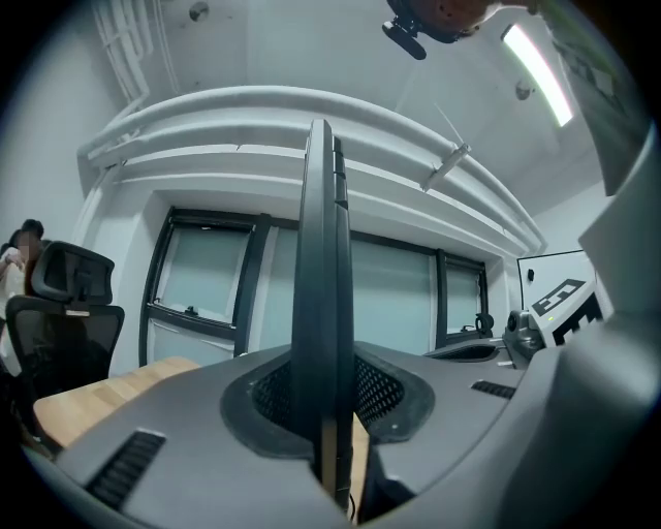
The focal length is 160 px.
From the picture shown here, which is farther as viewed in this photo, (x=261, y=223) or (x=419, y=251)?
(x=419, y=251)

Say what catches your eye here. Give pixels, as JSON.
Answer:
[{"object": "keyboard", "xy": [323, 299]}]

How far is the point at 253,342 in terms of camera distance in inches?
38.90

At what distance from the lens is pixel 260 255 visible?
1.08 meters

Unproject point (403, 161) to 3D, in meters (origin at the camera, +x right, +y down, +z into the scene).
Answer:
(0.451, -0.612, 0.781)

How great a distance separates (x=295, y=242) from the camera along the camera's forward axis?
1.22m

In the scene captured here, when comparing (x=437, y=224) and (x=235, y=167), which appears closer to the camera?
(x=235, y=167)

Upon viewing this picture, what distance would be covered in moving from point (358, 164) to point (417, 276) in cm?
109.9

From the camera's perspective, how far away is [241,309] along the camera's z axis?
94.1cm

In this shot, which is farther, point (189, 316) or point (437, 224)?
point (437, 224)

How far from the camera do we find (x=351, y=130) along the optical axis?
681 millimetres

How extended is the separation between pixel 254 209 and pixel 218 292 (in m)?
0.69

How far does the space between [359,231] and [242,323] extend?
3.707 feet

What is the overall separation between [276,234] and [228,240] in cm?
38.9

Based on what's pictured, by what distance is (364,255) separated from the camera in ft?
4.25

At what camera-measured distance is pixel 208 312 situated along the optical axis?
97.6cm

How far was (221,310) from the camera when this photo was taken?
1003 mm

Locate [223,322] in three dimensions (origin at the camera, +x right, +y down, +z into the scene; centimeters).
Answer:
(-74.2, 42.2, 95.1)
